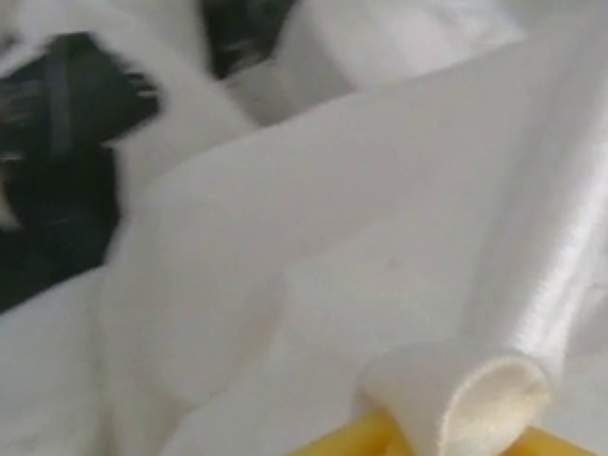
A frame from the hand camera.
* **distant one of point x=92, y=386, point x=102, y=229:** point x=102, y=229
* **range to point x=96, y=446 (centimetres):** 21.7
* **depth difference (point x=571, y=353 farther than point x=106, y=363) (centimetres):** 16.0
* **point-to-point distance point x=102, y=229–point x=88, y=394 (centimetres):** 5.4
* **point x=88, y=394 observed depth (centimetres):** 21.8
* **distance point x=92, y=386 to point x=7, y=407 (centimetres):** 2.0
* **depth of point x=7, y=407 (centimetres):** 20.7
